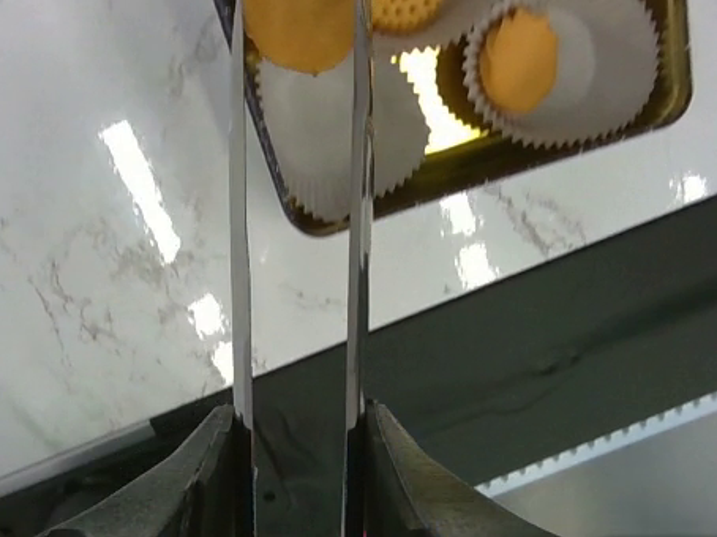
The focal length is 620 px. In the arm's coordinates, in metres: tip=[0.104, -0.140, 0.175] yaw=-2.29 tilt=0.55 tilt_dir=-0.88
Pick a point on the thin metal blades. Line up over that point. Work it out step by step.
Thin metal blades: pixel (237, 199)
Going straight down, the gripper lands at: (268, 268)
Gap right in the image ~ -0.013 m
Gap up in the image ~ 0.036 m
Image right, in the arm's axes = (cos(yaw), sin(yaw)) = (cos(-2.29), sin(-2.29)) = (-0.659, -0.752)
Image up, in the arm's axes = (-sin(yaw), cos(yaw)) = (0.752, -0.659)
Move = gap right * image right + gap up * image up = -0.013 * (-0.659, -0.752) + 0.036 * (0.752, -0.659) = (0.036, -0.014) m
New position = tip + move = (0.104, -0.140) + (0.036, -0.014) = (0.140, -0.154) m
Distance to move = sqrt(0.036**2 + (-0.014)**2) = 0.039 m
Already lined up (within 0.02 m)? 0.039 >= 0.02, so no
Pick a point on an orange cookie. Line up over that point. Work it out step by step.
Orange cookie: pixel (297, 16)
Going straight down, the gripper lands at: (268, 268)
Gap right in the image ~ 0.008 m
Gap up in the image ~ 0.102 m
Image right, in the arm's axes = (cos(yaw), sin(yaw)) = (cos(-2.29), sin(-2.29)) = (-0.659, -0.752)
Image up, in the arm's axes = (-sin(yaw), cos(yaw)) = (0.752, -0.659)
Move = gap right * image right + gap up * image up = 0.008 * (-0.659, -0.752) + 0.102 * (0.752, -0.659) = (0.071, -0.073) m
New position = tip + move = (0.104, -0.140) + (0.071, -0.073) = (0.175, -0.213) m
Distance to move = sqrt(0.071**2 + (-0.073)**2) = 0.102 m
Already lined up (within 0.02 m)? 0.102 >= 0.02, so no
